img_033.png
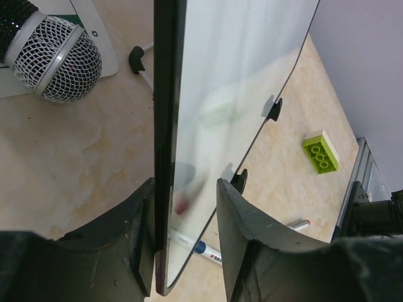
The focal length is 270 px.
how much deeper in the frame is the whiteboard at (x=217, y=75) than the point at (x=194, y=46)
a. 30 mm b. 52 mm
a. 30 mm
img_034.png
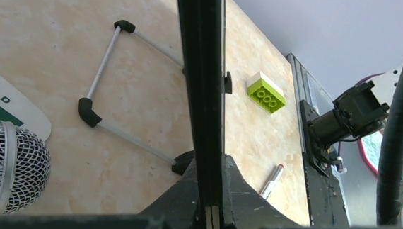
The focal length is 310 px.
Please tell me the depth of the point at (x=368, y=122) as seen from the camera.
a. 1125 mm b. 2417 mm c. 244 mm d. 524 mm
d. 524 mm
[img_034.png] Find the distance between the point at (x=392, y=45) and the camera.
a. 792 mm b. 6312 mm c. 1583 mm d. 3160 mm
a. 792 mm
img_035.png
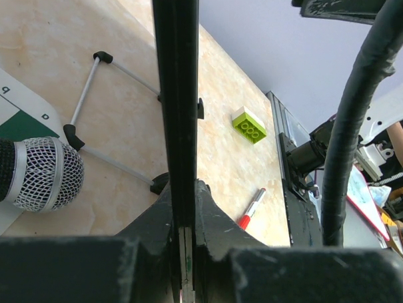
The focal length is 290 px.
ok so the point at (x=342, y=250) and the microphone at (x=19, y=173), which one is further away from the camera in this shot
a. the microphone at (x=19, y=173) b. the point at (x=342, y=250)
a. the microphone at (x=19, y=173)
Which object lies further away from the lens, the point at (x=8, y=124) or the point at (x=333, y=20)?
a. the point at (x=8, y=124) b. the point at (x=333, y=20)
b. the point at (x=333, y=20)
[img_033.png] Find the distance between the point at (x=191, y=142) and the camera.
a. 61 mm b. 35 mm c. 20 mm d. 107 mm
d. 107 mm
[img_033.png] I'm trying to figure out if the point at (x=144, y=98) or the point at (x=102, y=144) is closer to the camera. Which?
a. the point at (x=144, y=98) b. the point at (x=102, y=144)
b. the point at (x=102, y=144)
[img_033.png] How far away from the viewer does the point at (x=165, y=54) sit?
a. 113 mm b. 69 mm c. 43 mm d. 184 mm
b. 69 mm
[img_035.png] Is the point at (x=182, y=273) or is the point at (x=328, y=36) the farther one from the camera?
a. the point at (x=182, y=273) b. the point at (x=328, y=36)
b. the point at (x=328, y=36)
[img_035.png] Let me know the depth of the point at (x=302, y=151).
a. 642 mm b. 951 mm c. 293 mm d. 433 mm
a. 642 mm
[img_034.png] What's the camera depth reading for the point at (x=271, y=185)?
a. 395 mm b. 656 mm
a. 395 mm
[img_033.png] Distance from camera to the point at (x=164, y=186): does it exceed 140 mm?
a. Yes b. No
b. No
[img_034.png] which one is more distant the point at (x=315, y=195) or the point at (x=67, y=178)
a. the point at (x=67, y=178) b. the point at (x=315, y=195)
b. the point at (x=315, y=195)
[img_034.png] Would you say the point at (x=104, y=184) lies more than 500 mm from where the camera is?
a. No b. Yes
a. No
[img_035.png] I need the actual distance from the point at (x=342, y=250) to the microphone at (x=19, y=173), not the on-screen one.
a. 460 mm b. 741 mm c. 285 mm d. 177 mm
d. 177 mm
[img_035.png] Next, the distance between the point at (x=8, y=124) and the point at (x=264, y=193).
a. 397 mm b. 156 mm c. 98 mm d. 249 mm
a. 397 mm
